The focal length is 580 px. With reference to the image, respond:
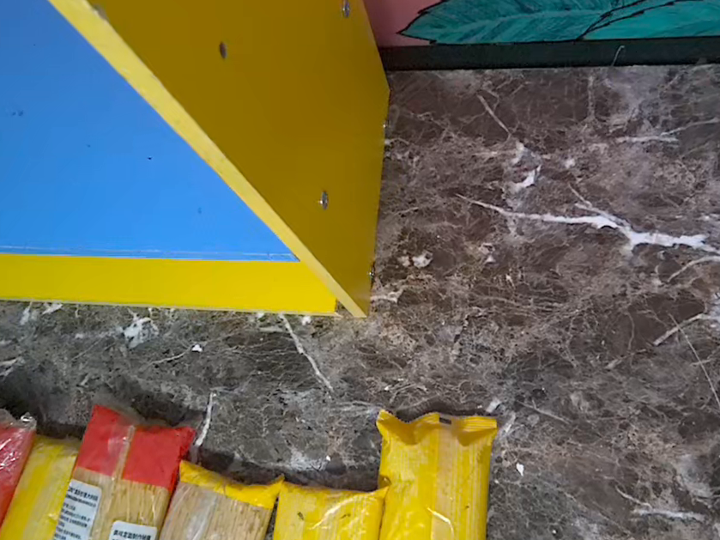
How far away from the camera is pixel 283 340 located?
499 millimetres

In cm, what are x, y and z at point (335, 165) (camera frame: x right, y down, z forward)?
(-1.5, -6.3, 39.1)

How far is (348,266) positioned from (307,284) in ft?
0.257

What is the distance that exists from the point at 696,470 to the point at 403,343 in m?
0.236

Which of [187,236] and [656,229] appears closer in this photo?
[187,236]

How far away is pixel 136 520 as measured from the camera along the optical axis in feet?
1.466

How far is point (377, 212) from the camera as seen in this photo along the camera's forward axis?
0.512 m

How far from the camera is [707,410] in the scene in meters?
0.402

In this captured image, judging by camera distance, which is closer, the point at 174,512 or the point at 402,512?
the point at 402,512

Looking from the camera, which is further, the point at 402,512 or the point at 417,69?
the point at 417,69

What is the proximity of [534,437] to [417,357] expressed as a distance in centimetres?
10.9

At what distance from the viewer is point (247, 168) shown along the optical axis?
0.890 feet

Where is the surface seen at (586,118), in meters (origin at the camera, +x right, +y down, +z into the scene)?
(0.195, -0.119, 0.492)

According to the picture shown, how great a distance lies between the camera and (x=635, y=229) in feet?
1.489

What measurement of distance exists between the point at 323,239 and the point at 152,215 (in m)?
0.113

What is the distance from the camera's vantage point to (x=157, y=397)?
511 mm

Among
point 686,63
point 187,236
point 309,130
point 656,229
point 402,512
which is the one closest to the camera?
point 309,130

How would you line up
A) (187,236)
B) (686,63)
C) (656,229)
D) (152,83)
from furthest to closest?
(686,63), (656,229), (187,236), (152,83)

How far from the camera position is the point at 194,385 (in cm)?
50.6

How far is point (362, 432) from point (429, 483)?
0.076 meters

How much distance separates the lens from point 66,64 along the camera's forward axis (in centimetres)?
44.4

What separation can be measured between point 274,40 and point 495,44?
1.062ft

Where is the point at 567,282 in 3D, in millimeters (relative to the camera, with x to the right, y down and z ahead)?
(168, 10, 455)
